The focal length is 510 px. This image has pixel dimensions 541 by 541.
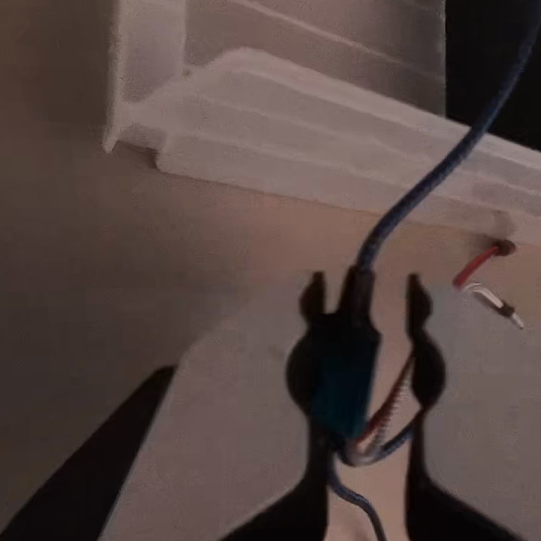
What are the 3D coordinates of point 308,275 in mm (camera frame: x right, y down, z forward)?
(10, 2, 124)

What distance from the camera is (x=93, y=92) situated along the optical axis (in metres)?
0.19

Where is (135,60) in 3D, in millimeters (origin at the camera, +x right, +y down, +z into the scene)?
(-32, -53, 144)

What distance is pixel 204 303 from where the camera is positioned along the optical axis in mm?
193

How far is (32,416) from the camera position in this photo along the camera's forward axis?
16.8 centimetres

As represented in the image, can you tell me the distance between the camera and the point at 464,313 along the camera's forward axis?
0.10 metres

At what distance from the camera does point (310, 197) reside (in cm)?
20.7

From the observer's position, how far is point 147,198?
0.630 ft

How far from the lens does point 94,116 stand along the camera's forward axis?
0.624 feet

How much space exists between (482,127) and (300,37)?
0.13m

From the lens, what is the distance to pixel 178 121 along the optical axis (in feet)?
0.46

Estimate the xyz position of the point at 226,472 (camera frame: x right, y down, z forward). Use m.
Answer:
(-0.006, 0.030, 0.075)

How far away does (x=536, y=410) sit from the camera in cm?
7.6
